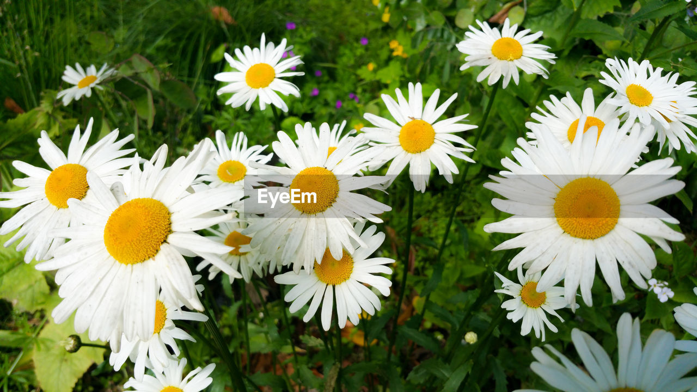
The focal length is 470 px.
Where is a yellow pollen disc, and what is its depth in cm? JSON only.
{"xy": [136, 230], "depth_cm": 16.0}
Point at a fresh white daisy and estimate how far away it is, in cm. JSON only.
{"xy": [136, 246], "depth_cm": 15.8}
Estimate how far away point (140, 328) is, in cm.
15.2
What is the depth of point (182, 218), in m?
0.165
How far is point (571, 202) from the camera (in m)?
0.166
